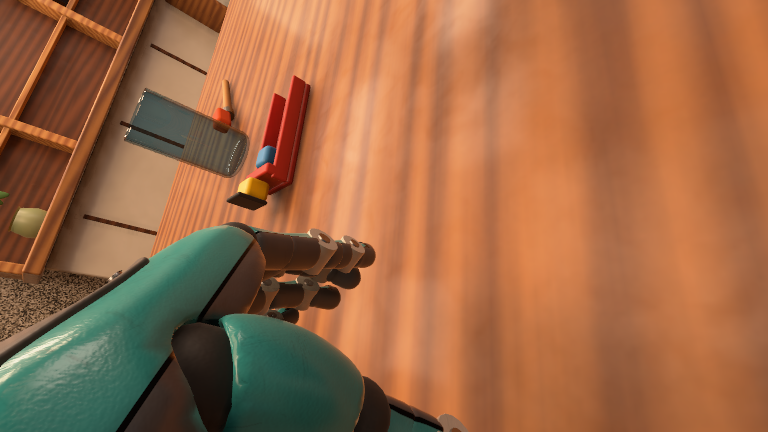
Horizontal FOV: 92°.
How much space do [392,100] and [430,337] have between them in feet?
0.66

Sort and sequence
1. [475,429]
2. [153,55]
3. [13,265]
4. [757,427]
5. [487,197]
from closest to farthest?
[757,427]
[475,429]
[487,197]
[13,265]
[153,55]

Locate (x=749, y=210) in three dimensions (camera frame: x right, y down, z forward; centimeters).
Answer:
(13.0, -0.2, 13.1)

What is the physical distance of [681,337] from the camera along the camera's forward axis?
0.13m

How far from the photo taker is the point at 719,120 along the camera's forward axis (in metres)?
0.14

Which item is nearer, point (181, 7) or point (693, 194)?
point (693, 194)

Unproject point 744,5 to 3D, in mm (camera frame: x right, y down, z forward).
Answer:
(147, -86, 150)

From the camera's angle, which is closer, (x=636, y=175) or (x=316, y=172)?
(x=636, y=175)

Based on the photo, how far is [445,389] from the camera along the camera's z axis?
19.9 centimetres

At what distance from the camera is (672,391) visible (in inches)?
5.18

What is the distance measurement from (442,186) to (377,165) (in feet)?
0.26

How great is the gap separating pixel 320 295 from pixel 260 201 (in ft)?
0.95

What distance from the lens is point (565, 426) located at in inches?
6.00

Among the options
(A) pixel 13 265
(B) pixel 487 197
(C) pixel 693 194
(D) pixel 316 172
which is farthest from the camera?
(A) pixel 13 265

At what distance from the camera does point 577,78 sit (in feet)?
0.64

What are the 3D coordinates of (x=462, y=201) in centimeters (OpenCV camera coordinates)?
(4.9, -0.9, 22.9)

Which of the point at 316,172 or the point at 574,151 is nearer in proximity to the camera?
the point at 574,151

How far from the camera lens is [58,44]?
2.55m

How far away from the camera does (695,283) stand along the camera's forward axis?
13.6 centimetres

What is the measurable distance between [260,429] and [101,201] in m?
2.56

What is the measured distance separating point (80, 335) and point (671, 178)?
19.0cm

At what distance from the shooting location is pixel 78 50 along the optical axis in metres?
2.62

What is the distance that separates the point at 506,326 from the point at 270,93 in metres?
0.53
